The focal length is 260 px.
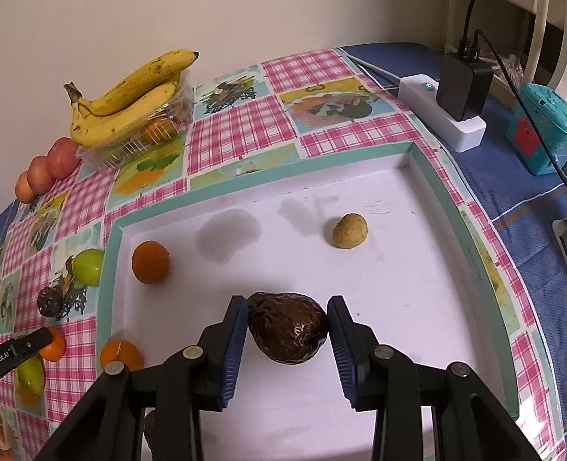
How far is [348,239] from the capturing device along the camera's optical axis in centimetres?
18.0

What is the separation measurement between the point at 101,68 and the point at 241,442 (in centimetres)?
54.5

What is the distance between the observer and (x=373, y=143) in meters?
0.23

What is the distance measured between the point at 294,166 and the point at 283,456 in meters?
0.22

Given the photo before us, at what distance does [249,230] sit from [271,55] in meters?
0.34

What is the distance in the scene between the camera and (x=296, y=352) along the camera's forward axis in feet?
0.34

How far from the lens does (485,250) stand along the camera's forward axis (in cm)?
16.8

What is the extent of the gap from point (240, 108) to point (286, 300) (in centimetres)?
29.1

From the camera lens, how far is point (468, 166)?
0.21 meters

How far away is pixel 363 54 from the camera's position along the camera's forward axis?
13.91 inches

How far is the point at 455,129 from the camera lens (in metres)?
0.21

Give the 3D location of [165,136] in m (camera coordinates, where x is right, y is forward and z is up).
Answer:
(-0.156, 0.310, 0.126)

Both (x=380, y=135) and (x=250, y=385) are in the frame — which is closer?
(x=250, y=385)

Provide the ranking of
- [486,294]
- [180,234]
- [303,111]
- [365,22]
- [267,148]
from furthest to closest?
[365,22], [303,111], [267,148], [180,234], [486,294]

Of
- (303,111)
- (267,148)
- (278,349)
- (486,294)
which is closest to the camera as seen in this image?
(278,349)

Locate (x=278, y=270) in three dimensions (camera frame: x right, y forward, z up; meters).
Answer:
(-0.003, 0.193, -0.030)

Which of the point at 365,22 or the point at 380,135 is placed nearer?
the point at 380,135

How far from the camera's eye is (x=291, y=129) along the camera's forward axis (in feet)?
0.86

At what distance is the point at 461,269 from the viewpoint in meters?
0.16

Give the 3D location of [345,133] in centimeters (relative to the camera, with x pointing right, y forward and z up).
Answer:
(6.2, 24.4, 9.6)

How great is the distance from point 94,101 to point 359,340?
42.0 centimetres

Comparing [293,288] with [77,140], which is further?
[77,140]

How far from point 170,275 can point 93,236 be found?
0.478 ft
